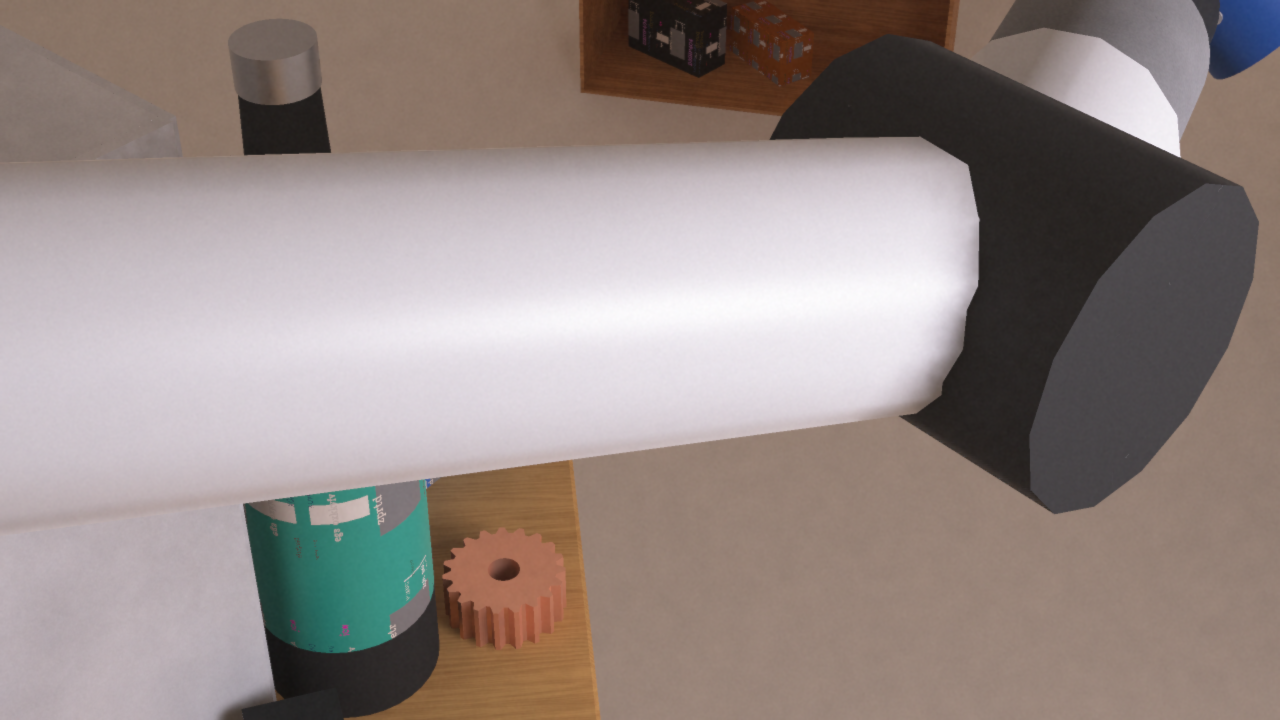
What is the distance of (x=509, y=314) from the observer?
372mm

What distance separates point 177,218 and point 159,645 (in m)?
0.379

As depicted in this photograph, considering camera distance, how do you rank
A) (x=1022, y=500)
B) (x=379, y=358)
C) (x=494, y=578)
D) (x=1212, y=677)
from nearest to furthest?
1. (x=379, y=358)
2. (x=494, y=578)
3. (x=1212, y=677)
4. (x=1022, y=500)

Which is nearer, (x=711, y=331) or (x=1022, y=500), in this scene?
(x=711, y=331)

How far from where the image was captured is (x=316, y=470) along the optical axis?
0.366 m

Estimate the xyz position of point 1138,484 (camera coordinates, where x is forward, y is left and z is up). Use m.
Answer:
(2.116, -0.577, -0.144)

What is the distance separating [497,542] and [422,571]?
75 millimetres

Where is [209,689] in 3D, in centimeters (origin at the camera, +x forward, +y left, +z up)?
(72.0, 16.9, -13.0)

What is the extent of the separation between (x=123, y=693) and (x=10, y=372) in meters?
0.390

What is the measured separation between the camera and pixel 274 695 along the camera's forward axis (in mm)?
759

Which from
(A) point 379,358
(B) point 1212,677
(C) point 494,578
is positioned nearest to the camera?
(A) point 379,358

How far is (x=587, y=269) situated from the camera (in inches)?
15.07

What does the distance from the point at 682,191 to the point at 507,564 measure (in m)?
0.445

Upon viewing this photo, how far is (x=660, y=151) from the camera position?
41.6 cm

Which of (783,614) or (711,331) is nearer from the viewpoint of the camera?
(711,331)

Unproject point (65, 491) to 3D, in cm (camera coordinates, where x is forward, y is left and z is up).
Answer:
(33.8, 10.6, -2.4)

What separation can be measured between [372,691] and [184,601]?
11.3 centimetres

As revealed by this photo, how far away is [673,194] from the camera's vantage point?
40.2 centimetres

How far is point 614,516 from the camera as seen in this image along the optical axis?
2069 millimetres

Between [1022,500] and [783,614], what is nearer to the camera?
[783,614]

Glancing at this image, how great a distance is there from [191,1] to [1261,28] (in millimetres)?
2654

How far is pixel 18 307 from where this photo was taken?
0.322 metres

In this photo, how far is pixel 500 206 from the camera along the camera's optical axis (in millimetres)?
379
